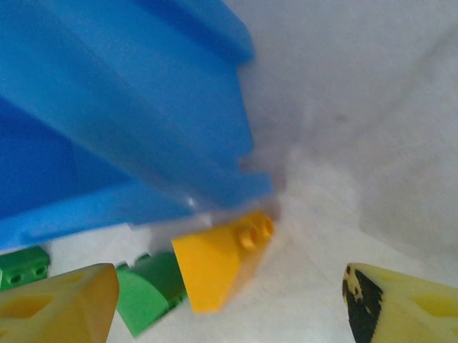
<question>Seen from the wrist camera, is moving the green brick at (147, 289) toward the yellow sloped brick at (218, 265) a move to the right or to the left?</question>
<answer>right</answer>
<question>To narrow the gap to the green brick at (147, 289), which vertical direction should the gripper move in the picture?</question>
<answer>down</answer>
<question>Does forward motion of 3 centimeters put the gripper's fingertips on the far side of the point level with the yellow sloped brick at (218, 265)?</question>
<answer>Yes.</answer>
